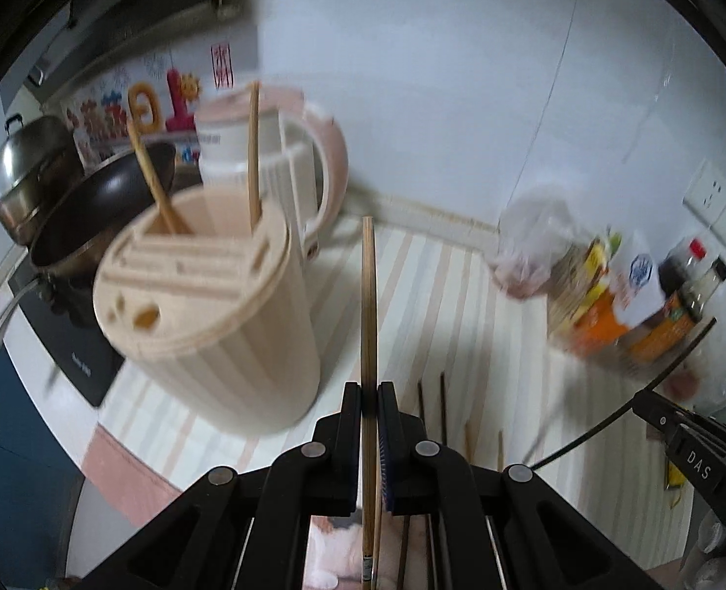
the point at (x=422, y=316) z-depth: 38.5 cm.
the pale wooden chopstick seen at (x=368, y=293) range from camera: 13.4 cm.
camera range to the point at (x=392, y=370): 33.9 cm.
nearer of the point at (x=449, y=62) and the point at (x=159, y=284): The point at (x=159, y=284).
real distance the point at (x=422, y=316) to the beige round utensil holder seen at (x=207, y=312): 29.3 cm.
